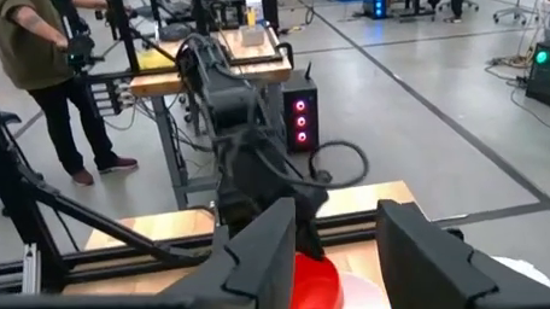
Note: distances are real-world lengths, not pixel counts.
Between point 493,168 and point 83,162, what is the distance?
8.838 ft

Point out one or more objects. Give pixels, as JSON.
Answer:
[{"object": "person", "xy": [34, 33]}]

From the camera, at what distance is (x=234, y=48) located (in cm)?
223.0

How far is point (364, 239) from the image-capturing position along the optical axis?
795mm

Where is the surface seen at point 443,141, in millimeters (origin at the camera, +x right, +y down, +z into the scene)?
(1218, -93, 2729)

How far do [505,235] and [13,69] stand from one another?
8.846 feet

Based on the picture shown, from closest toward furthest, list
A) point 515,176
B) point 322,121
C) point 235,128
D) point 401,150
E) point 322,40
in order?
1. point 235,128
2. point 515,176
3. point 401,150
4. point 322,121
5. point 322,40

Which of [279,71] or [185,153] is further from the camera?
[185,153]

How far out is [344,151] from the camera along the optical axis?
2757mm

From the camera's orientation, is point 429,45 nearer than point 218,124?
No

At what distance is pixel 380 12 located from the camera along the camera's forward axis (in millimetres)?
5617

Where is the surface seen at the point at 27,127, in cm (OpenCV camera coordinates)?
(-212.2, -23.6, 349.6)

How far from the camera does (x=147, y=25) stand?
259.6cm

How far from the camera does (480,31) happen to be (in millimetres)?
4972

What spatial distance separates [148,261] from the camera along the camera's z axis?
787 millimetres

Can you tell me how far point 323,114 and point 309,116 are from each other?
2.238 ft

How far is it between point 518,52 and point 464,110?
1780mm

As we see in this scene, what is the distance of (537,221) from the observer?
76.31 inches
